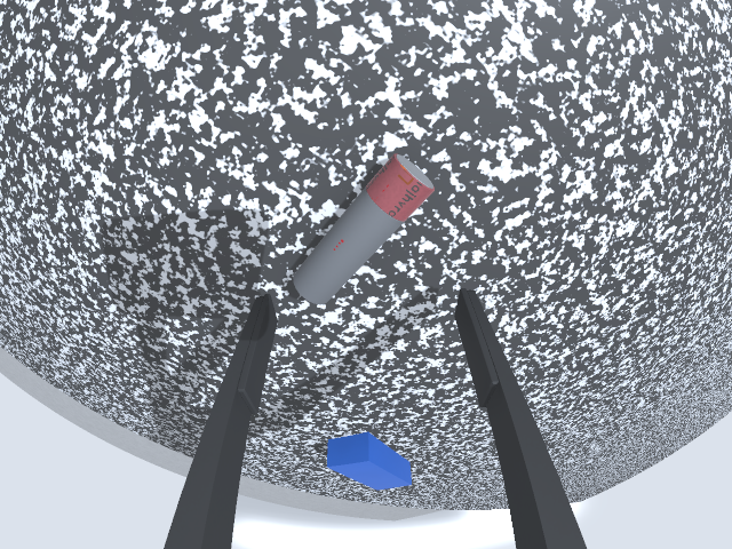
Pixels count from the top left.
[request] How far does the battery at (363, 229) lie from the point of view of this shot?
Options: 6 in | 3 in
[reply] 3 in
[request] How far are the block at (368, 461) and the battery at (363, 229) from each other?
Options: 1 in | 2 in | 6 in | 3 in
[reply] 6 in
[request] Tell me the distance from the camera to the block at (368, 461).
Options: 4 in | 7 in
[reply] 7 in
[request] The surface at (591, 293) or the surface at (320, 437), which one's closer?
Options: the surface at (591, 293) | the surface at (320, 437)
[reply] the surface at (591, 293)
